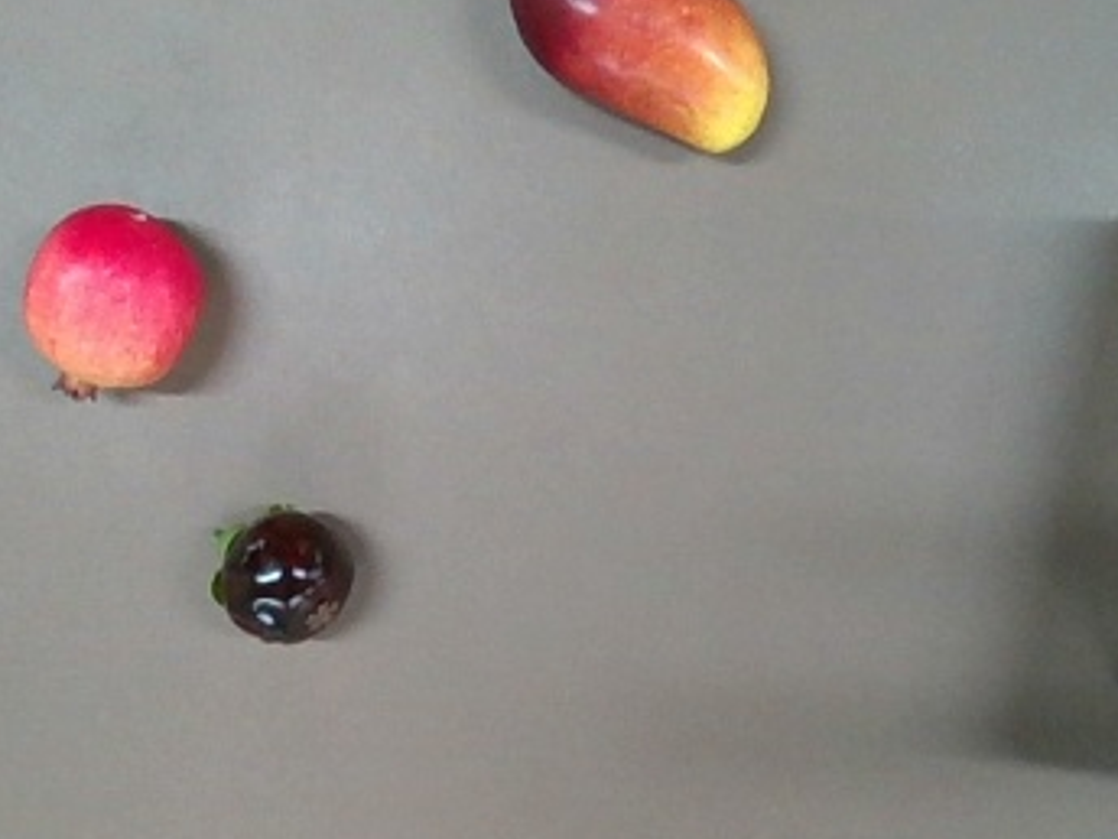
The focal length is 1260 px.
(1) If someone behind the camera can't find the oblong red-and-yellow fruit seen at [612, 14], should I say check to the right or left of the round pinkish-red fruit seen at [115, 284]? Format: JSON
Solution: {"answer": "right"}
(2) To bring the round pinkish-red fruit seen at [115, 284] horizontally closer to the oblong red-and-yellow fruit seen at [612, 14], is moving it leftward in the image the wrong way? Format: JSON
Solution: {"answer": "yes"}
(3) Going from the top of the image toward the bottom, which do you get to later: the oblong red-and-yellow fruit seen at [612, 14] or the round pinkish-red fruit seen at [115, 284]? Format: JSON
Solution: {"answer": "the round pinkish-red fruit"}
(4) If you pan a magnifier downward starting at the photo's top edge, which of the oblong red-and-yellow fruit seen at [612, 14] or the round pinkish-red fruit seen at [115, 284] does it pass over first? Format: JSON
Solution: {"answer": "the oblong red-and-yellow fruit"}
